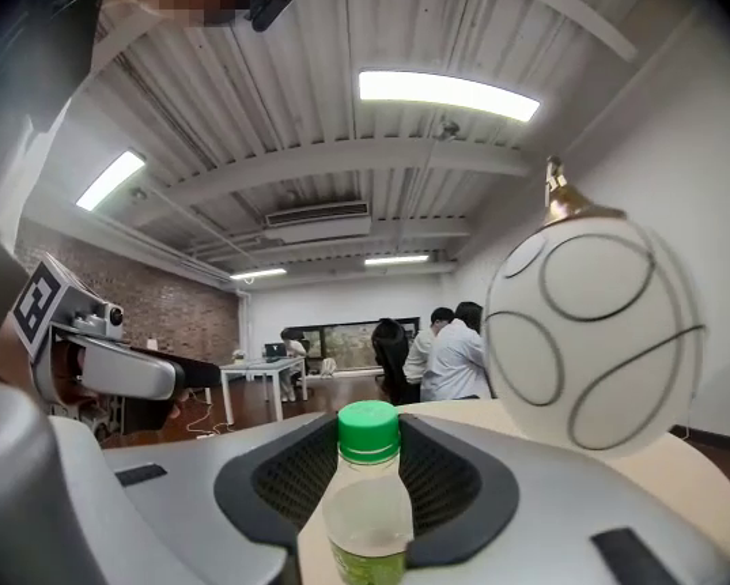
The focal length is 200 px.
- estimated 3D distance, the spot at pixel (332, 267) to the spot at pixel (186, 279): 3.22 meters
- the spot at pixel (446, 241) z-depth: 4.53 meters
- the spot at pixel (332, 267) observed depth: 4.92 meters
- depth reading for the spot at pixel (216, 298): 4.32 meters
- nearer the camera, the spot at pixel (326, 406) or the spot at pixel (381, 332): the spot at pixel (381, 332)
